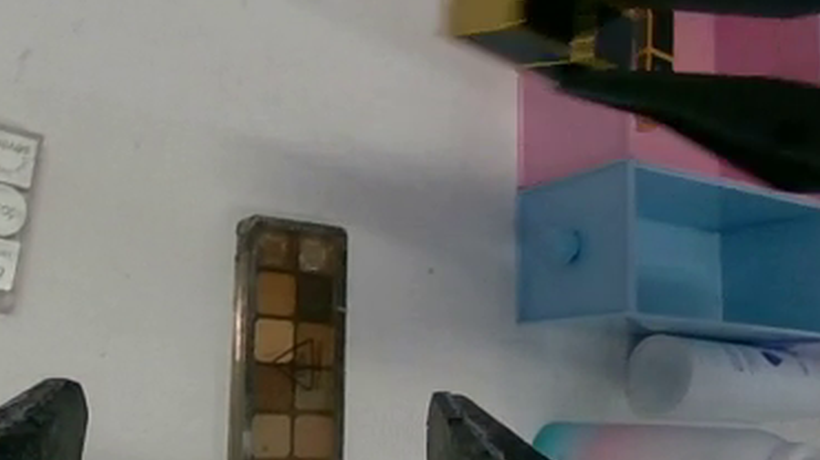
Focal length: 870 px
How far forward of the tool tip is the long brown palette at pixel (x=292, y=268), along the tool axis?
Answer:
18.0cm
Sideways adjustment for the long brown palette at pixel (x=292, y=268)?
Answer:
0.8cm to the right
